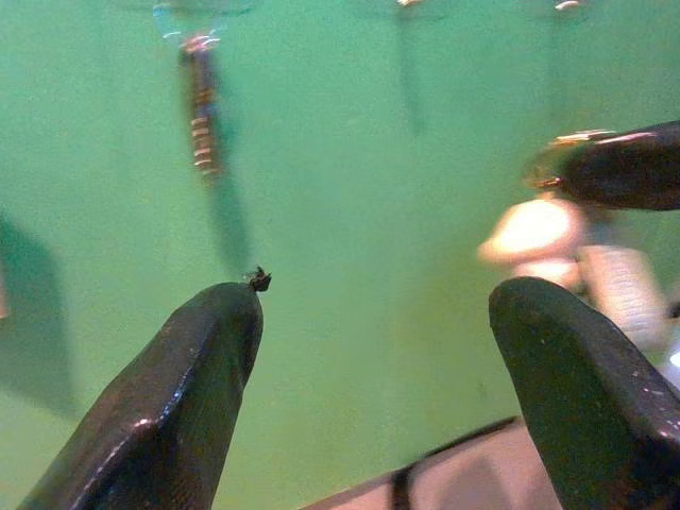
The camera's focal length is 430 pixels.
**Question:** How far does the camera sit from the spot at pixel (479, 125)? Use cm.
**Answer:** The depth is 23.0 cm.

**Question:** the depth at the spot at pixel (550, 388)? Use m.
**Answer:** Close to 0.077 m.

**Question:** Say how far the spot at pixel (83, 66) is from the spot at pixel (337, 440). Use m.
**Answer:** Approximately 0.238 m.

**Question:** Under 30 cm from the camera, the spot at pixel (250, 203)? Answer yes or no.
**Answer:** Yes

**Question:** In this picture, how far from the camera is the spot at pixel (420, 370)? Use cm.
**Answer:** Estimated at 28.3 cm.

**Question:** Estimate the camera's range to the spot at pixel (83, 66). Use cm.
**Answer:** Maybe 14.9 cm.

